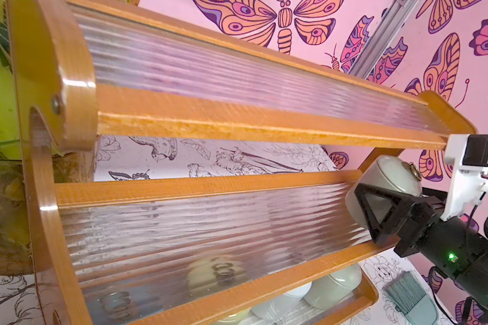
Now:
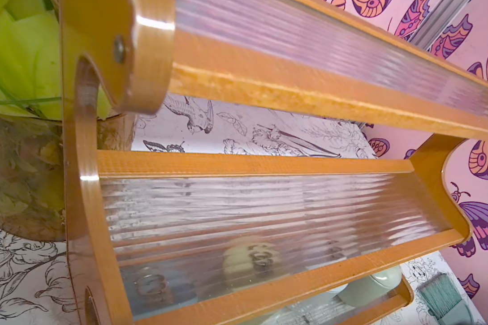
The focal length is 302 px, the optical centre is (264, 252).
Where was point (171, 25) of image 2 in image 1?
[92, 84]
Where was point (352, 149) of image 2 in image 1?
[314, 163]
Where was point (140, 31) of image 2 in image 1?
[68, 91]
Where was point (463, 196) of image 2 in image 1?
hidden
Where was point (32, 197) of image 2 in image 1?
out of view
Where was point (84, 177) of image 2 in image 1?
[43, 208]
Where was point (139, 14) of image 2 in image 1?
[65, 79]
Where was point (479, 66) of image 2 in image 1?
[417, 81]
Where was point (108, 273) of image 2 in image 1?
[70, 292]
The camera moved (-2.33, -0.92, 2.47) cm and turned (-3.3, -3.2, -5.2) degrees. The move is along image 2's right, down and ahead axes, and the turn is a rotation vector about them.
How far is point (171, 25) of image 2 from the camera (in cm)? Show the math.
In image 1: (92, 84)
Lens distortion: small, but non-square pixels can throw off triangulation
Depth ≈ 7.7 cm
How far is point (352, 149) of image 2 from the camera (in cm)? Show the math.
In image 1: (314, 163)
Lens distortion: small, but non-square pixels can throw off triangulation
Depth ≈ 75.9 cm
